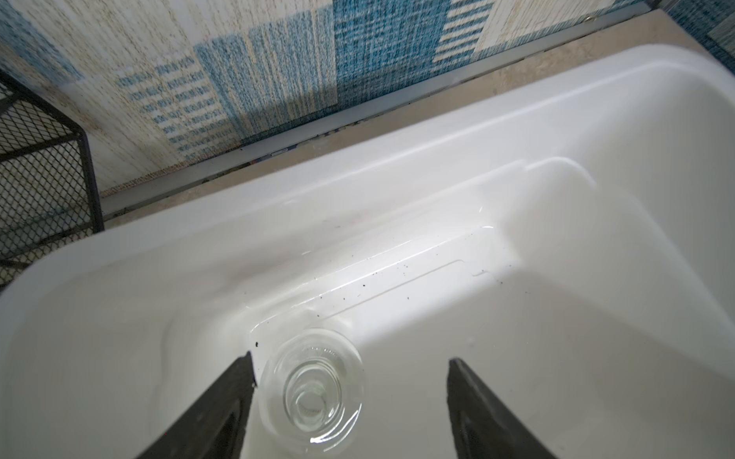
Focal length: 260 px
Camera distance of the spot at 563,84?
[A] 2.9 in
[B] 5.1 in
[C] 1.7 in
B
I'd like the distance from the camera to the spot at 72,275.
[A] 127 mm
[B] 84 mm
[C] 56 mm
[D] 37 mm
B
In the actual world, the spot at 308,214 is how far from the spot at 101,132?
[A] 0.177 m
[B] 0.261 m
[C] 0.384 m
B
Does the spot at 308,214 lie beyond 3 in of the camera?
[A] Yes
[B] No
A
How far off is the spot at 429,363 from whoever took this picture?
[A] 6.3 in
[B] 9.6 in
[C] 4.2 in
B
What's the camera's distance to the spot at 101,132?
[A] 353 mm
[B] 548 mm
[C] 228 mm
C
